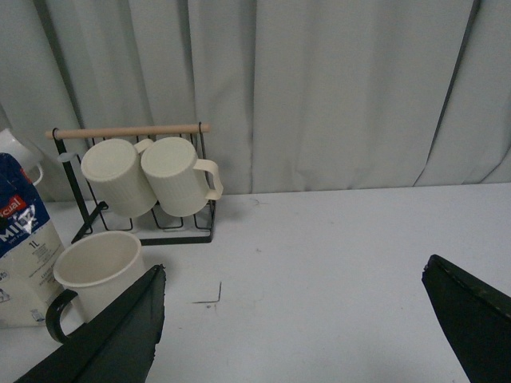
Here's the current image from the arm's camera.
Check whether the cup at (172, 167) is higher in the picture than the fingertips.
Yes.
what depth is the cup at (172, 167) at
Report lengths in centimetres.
~42.1 cm.
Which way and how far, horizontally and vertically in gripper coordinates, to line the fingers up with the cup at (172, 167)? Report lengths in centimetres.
Left 11.9 cm; down 11.0 cm.
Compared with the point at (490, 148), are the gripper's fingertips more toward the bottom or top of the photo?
Bottom.
